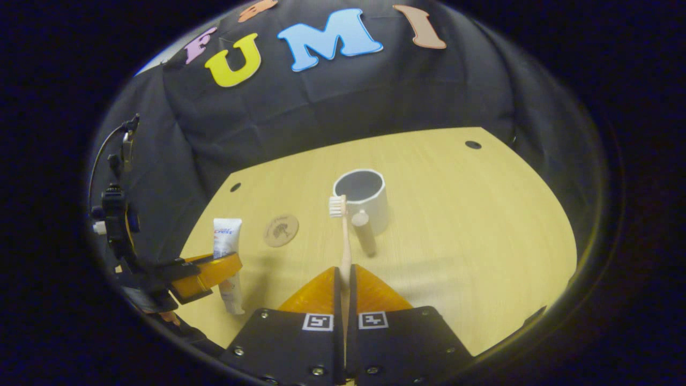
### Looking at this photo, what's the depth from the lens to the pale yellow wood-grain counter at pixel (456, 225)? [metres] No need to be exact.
0.30 metres

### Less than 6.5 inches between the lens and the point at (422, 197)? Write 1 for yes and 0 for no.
0

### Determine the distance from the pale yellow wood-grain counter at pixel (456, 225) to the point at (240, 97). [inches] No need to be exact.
42 inches

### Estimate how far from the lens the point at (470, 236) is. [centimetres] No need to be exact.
27 centimetres

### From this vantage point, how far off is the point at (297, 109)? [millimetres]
743 millimetres

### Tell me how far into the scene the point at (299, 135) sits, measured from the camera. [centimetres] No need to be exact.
84 centimetres

